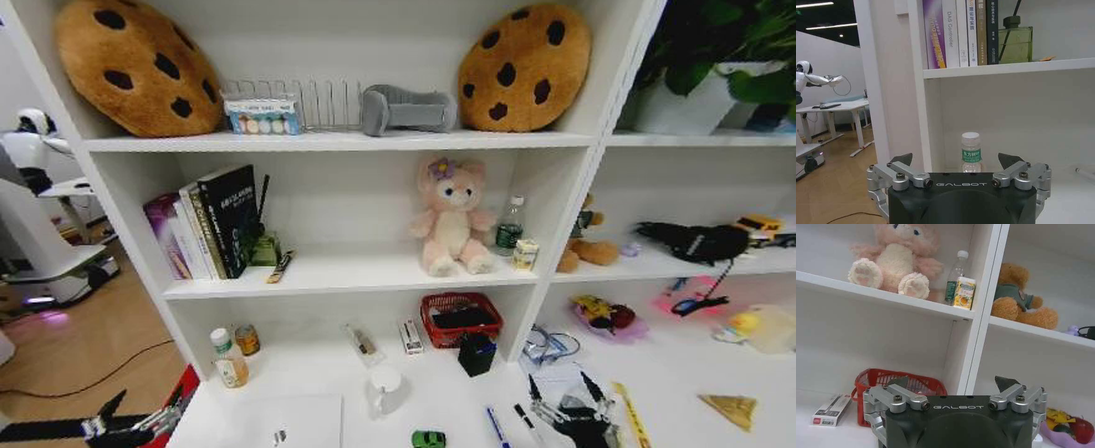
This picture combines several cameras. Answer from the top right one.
Input: The spot at <903, 138> and the spot at <847, 189>: distance, in m? Just the number.
Output: 1.613
Input: Tell me the distance from the viewpoint to the spot at <926, 159>. Report lengths in m. Just the number.
Output: 0.409
Input: What's the camera's distance to the spot at <847, 189>, in m? Just the number.
Output: 1.858
Input: Along the optical axis, what's the offset from the spot at <903, 138> to the spot at <859, 71>, in m? Just the number.
Output: 4.286
Input: Distance of the spot at <1082, 53> relative to the spot at <991, 148>, in m? Just the number.
Output: 0.409
Input: The spot at <1082, 53> and the spot at <1058, 214>: which of them is farther from the lens?
Output: spot at <1082, 53>
